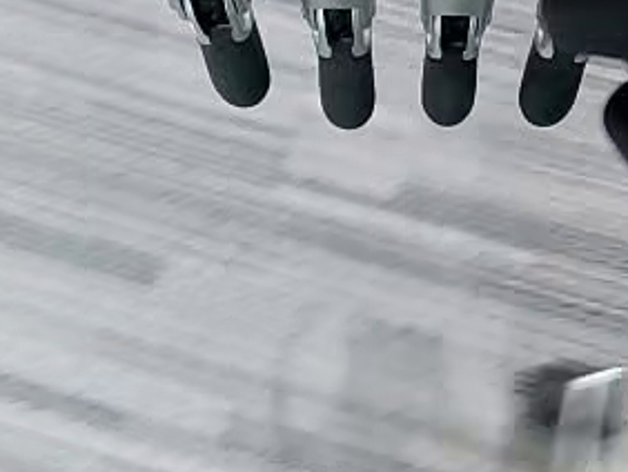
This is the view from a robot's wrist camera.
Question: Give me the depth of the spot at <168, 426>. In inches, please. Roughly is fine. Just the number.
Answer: 23

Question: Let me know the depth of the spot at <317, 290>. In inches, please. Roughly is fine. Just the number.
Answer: 23

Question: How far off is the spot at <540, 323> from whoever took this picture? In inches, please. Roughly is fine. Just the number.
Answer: 22

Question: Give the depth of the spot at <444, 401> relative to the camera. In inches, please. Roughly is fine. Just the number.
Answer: 22

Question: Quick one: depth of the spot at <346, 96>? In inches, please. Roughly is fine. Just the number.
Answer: 8

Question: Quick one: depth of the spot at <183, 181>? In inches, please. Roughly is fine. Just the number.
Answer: 25

